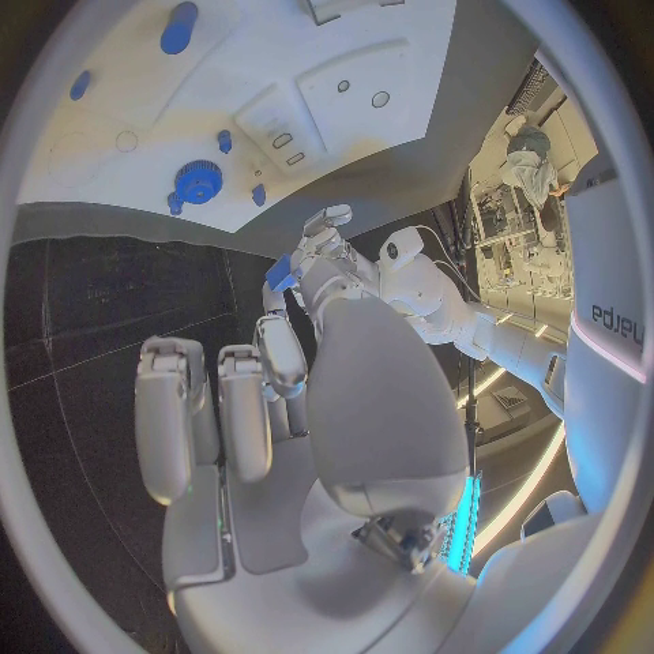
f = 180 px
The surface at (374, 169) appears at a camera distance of 11 inches.
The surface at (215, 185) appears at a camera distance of 7 inches.
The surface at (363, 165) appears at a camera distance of 10 inches.
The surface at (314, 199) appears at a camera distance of 13 inches.
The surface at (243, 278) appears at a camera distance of 35 inches.
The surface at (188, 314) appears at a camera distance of 26 inches.
